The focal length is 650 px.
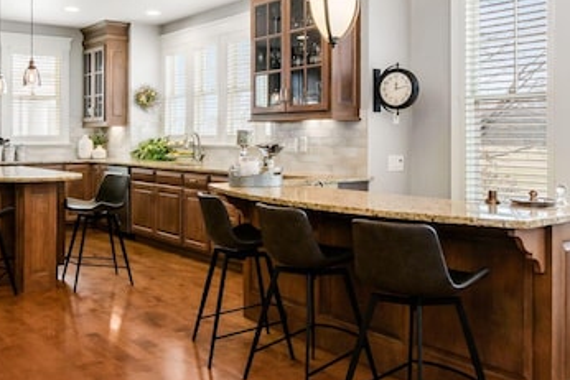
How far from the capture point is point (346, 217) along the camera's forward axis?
3.49 m

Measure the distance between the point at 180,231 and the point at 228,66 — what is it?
2050 mm

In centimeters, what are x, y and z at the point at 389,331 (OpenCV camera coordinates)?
(52, 71, 340)

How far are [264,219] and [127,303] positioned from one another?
79.7 inches

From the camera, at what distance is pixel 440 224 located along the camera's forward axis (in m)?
2.96

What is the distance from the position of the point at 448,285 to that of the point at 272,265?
118cm

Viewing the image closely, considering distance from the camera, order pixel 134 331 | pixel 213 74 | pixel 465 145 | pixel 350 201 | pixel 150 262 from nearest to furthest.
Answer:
1. pixel 350 201
2. pixel 134 331
3. pixel 465 145
4. pixel 150 262
5. pixel 213 74

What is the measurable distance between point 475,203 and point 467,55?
2047 mm

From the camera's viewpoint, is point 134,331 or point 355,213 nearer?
point 355,213

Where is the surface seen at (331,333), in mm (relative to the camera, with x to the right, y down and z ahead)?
(255, 791, 3721)

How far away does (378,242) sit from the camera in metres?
2.63

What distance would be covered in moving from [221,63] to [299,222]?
15.7 ft

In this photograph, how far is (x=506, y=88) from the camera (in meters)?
4.67

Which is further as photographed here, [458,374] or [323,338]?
[323,338]

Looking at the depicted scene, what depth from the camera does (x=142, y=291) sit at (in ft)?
16.6

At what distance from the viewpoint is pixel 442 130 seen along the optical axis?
511cm

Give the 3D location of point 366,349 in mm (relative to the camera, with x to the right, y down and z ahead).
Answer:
(392, 772, 3276)

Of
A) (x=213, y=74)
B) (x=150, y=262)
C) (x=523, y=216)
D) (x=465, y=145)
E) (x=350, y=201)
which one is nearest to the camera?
(x=523, y=216)

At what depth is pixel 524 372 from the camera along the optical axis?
9.39 feet

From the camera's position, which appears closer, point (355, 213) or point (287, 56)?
point (355, 213)

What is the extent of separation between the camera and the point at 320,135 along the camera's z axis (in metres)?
5.53

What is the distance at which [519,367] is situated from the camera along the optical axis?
9.45 ft

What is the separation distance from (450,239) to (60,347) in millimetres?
2253
